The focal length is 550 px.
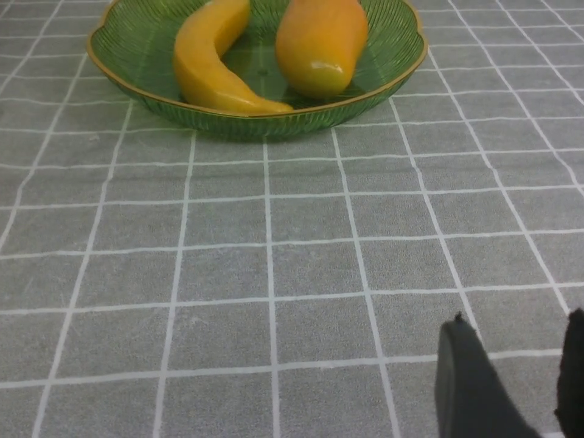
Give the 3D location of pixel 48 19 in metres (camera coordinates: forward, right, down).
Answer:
(0.517, -0.223, -0.183)

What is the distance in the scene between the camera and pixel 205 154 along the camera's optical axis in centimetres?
36.0

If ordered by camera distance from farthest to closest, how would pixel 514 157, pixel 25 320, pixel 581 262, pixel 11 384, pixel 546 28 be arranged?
pixel 546 28 → pixel 514 157 → pixel 581 262 → pixel 25 320 → pixel 11 384

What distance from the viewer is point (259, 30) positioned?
1.603 feet

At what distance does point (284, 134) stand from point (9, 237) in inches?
6.72

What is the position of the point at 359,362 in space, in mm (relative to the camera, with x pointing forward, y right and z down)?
(242, 30, 64)

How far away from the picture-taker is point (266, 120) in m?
0.338

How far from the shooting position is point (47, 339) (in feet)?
0.831

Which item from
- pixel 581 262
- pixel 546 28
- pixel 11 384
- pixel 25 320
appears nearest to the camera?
pixel 11 384

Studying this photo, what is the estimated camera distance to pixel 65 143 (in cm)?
36.9

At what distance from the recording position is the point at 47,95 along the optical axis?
414mm

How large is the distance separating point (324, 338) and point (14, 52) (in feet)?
1.244

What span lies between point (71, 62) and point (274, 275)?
287 millimetres

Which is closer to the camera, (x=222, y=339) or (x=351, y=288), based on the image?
(x=222, y=339)

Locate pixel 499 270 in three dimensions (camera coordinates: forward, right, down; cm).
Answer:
(28.3, 10.7, 2.7)

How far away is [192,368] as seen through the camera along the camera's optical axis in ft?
0.791

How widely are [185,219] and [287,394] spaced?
12.4cm

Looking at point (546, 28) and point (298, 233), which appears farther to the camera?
point (546, 28)

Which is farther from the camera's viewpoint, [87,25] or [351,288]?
[87,25]

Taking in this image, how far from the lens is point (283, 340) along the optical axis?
25.1 centimetres

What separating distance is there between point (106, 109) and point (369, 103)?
0.188 metres

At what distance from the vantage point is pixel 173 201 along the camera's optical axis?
325 millimetres

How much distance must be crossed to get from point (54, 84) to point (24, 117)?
0.154 feet
